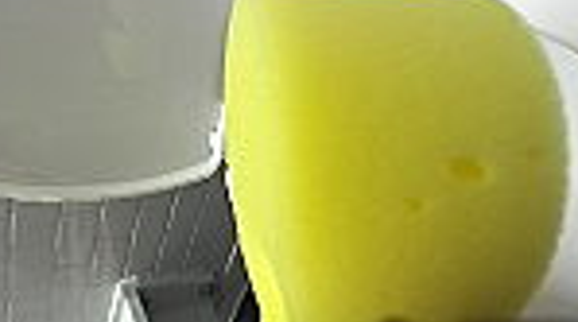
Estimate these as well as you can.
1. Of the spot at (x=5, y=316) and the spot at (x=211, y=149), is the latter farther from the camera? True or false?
false
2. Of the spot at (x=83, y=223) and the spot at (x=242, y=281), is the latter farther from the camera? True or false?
true
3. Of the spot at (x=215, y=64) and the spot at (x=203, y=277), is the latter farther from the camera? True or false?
true
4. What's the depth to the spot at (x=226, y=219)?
94.9 cm
